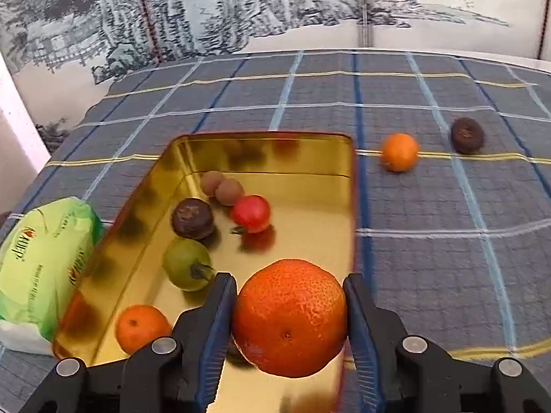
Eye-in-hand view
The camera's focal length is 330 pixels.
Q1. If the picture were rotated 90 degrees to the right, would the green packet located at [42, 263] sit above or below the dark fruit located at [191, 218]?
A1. above

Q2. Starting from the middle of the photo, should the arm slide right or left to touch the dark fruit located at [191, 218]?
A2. left

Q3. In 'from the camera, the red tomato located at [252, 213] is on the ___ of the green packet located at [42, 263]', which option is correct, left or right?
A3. right

